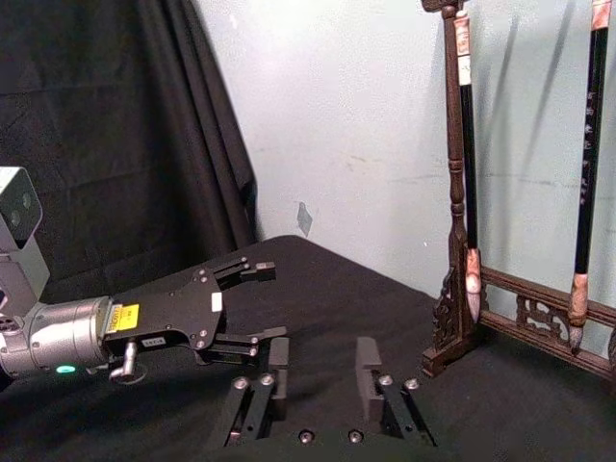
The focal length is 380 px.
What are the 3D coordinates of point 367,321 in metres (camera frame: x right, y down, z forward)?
(0.078, 0.115, 0.479)

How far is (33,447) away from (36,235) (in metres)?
0.51

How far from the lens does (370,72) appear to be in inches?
18.59

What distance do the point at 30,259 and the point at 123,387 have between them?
252 millimetres

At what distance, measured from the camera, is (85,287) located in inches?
32.65

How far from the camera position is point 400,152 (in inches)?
18.62

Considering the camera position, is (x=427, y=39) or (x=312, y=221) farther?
(x=312, y=221)

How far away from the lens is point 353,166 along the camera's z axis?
1.865 feet

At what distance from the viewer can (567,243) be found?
32.8 cm

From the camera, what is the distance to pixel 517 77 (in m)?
0.32

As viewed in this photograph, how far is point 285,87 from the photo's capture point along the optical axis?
26.22 inches

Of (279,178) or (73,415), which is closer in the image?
(73,415)

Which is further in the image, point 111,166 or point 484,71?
point 111,166

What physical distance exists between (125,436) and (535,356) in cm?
41.5

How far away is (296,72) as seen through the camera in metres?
0.62

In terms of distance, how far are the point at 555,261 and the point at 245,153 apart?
722 mm

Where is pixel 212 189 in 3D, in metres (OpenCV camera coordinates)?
(-0.224, -0.101, 0.912)

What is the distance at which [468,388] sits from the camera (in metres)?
0.35

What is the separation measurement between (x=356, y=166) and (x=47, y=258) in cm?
66.6

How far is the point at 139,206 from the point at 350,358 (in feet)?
2.15

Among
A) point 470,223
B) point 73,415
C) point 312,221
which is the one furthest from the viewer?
point 312,221

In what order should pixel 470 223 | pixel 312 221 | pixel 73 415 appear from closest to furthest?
pixel 470 223, pixel 73 415, pixel 312 221

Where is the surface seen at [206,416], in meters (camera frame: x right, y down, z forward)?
(-0.100, 0.188, 0.382)
